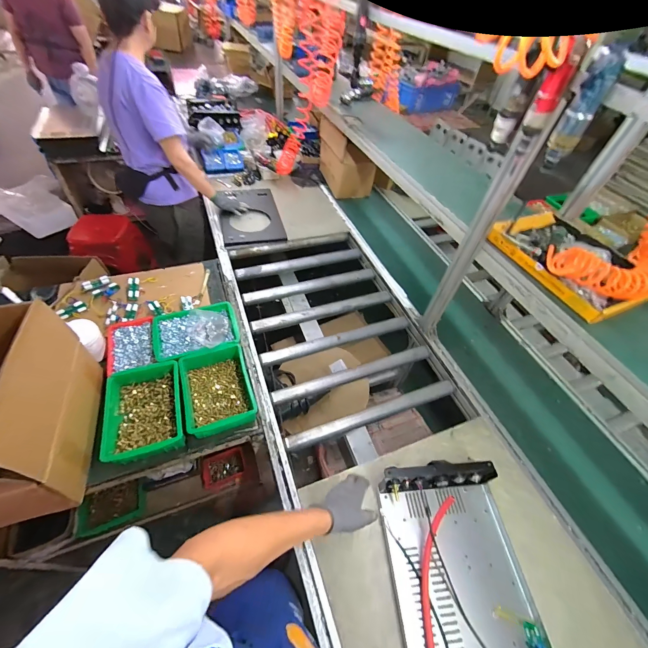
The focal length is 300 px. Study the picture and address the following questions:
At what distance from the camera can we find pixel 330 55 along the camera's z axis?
1389 millimetres

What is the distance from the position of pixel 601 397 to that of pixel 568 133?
1006 millimetres

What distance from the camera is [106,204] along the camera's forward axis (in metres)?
2.195

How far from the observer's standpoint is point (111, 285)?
1.101 metres

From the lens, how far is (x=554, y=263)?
710 millimetres

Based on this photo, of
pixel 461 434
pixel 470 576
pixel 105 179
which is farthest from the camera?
pixel 105 179

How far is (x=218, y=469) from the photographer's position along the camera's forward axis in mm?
1119

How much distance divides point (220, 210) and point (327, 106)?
2.408 ft

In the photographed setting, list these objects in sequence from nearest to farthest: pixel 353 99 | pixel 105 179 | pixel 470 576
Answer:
pixel 470 576
pixel 353 99
pixel 105 179

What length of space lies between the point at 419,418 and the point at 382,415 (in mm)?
551

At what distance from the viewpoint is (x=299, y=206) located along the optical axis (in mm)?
1655

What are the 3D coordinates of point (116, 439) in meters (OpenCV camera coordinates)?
(-0.527, 0.293, 0.768)

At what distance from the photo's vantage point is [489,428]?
917mm

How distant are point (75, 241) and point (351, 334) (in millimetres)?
1680

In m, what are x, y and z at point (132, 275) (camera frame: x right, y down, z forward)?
(-0.724, -0.185, 1.146)

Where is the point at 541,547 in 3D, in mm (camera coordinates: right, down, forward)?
(555, 571, 774)

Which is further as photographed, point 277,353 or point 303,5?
point 303,5

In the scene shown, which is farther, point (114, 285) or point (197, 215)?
point (197, 215)

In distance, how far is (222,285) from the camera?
1203 millimetres

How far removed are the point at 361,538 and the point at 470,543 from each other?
26.7 centimetres

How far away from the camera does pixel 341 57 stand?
1407 millimetres

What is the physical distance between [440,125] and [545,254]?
1.905m

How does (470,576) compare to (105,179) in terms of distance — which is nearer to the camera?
(470,576)
